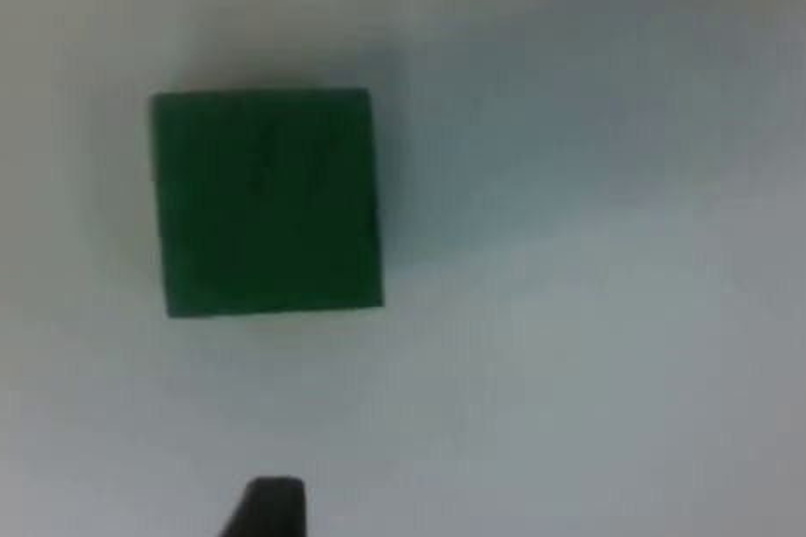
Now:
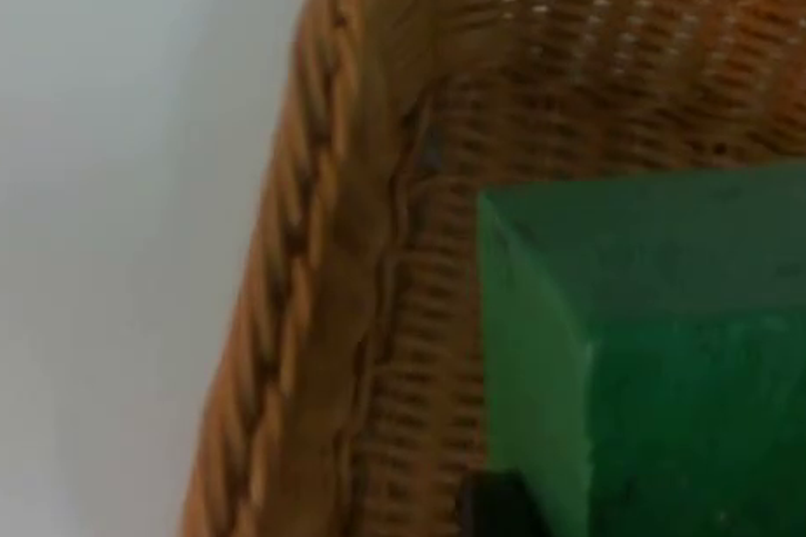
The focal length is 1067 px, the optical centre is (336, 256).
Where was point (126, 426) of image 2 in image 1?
out of view
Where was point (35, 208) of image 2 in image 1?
out of view
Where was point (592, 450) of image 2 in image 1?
moved
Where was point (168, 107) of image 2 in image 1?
out of view
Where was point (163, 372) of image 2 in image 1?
out of view
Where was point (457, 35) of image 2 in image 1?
out of view
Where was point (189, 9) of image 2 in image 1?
out of view
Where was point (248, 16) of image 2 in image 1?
out of view
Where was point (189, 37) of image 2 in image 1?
out of view
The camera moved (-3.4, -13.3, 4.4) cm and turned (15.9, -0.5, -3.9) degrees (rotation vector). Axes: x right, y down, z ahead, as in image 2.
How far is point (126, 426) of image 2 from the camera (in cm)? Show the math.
Same point in image 1: out of view, so can't triangulate
Depth ≈ 25.6 cm
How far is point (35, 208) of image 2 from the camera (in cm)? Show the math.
Same point in image 1: out of view, so can't triangulate
Depth ≈ 26.6 cm
